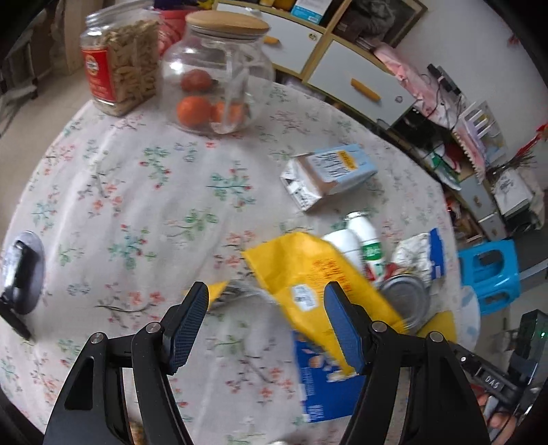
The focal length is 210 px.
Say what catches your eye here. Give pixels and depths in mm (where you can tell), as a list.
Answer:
- tablecloth (137, 205): 166 mm
- blue stool (489, 274)
- blue-and-brown box (328, 175): 205 mm
- yellow packet (308, 277): 155 mm

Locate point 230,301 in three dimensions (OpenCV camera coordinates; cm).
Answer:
(-3.1, 5.9, 16.6)

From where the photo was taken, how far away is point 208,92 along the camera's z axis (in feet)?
0.55

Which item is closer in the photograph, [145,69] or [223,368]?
[223,368]

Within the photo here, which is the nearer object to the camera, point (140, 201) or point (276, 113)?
point (140, 201)

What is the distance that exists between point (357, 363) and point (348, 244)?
13.0cm

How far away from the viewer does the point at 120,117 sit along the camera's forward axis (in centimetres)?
19.5

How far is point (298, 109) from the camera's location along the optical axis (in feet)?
0.98

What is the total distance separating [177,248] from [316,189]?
0.447 ft

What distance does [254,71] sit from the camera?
0.18 m

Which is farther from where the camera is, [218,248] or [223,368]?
[218,248]

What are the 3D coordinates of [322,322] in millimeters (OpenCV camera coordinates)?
(36, 62, 128)

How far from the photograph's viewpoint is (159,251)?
0.16m

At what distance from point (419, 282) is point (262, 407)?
17.6 cm

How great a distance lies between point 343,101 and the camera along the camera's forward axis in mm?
670

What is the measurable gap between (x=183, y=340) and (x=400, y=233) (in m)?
0.32

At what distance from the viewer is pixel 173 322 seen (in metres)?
0.07

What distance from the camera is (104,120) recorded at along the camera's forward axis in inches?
7.40
